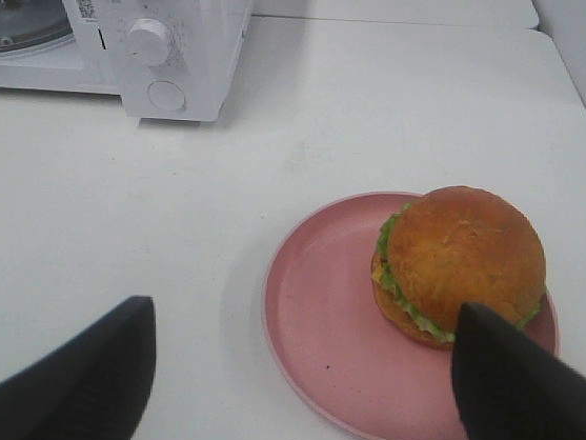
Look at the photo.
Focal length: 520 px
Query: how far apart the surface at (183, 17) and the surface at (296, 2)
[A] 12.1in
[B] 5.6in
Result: [A] 12.1in
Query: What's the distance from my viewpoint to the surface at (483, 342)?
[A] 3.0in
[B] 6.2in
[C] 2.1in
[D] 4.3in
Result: [D] 4.3in
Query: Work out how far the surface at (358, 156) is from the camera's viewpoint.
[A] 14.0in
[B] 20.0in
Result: [B] 20.0in
